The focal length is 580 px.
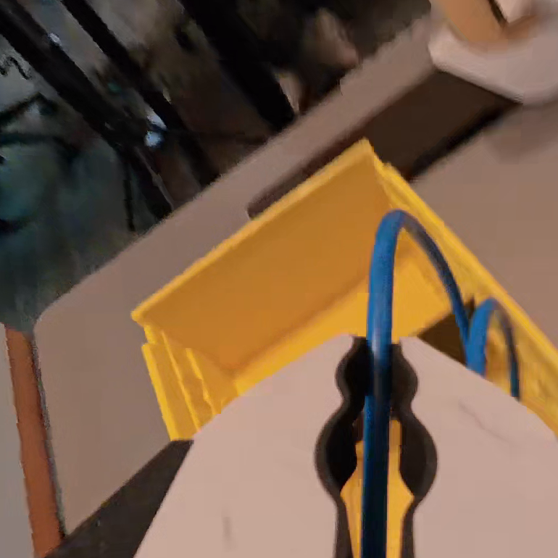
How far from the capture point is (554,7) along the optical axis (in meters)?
0.424

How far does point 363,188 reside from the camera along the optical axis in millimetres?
442

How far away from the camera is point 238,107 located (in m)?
2.192

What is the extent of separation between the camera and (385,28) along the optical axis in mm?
2049

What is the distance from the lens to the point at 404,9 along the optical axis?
80.84 inches

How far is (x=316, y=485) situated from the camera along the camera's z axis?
81 mm

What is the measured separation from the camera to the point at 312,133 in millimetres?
652

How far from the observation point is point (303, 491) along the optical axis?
81 millimetres

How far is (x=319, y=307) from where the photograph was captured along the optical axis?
498 mm
